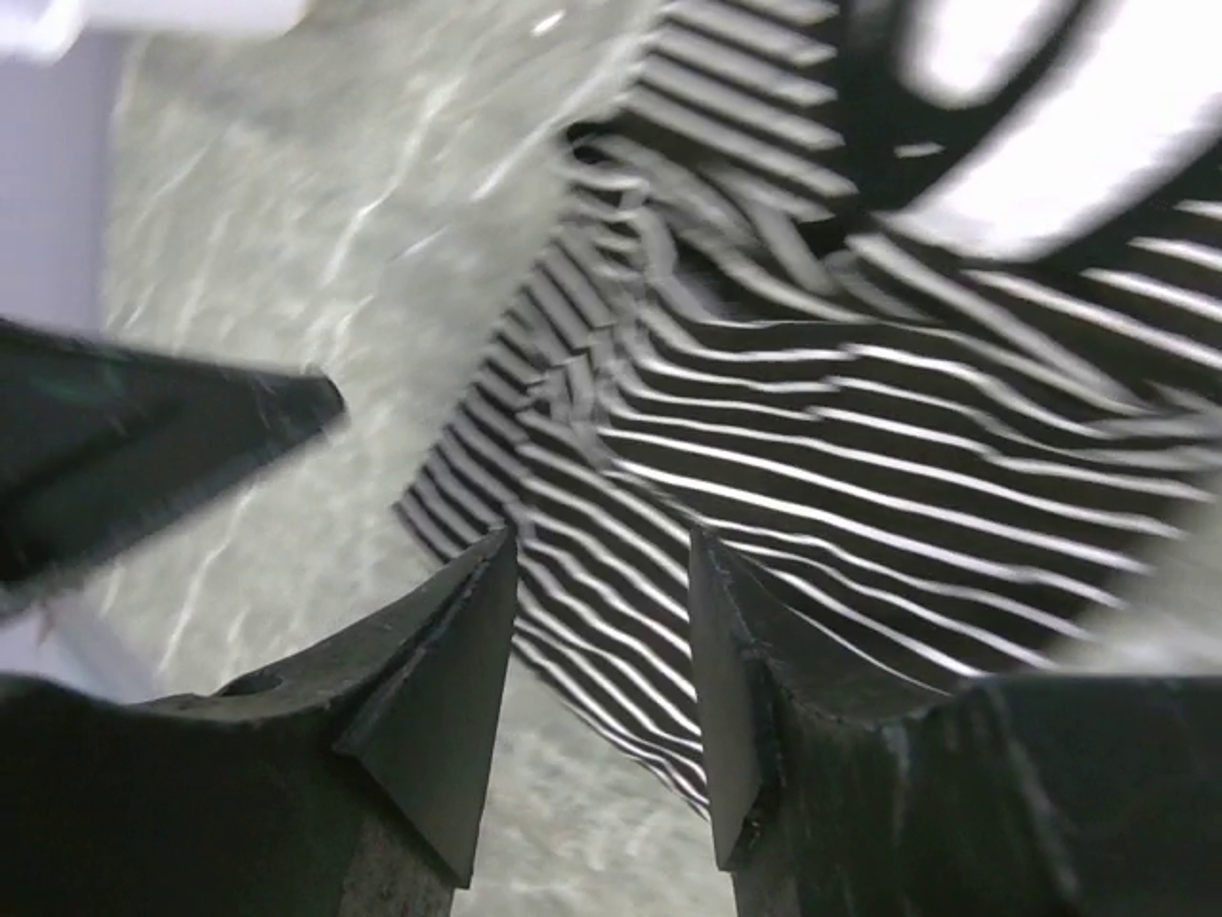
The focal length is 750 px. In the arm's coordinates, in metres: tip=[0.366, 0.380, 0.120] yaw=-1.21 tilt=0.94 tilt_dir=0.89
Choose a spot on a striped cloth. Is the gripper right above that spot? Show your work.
Striped cloth: pixel (948, 425)
Where the gripper would land: (795, 487)
Error right in the picture ≈ 0.043 m
Error up in the picture ≈ 0.020 m
Picture right, in the arm's axes = (cos(yaw), sin(yaw)) = (cos(-1.21), sin(-1.21)) = (0.353, -0.936)
Picture up, in the arm's axes = (-sin(yaw), cos(yaw)) = (0.936, 0.353)
Move = error right × picture right + error up × picture up = 0.043 × (0.353, -0.936) + 0.020 × (0.936, 0.353) = (0.034, -0.033) m
Goal = tip + move = (0.366, 0.380) + (0.034, -0.033) = (0.400, 0.347) m
Distance to move = √(0.034² + (-0.033)²) = 0.047 m
Lined up (within 0.02 m)? 0.047 ≥ 0.02, so no
